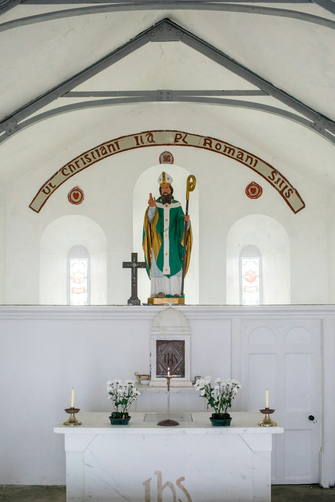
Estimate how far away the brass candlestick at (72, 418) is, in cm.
534.0
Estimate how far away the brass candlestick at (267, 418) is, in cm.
531.2
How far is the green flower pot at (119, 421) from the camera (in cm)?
535.5
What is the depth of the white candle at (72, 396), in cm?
547.3
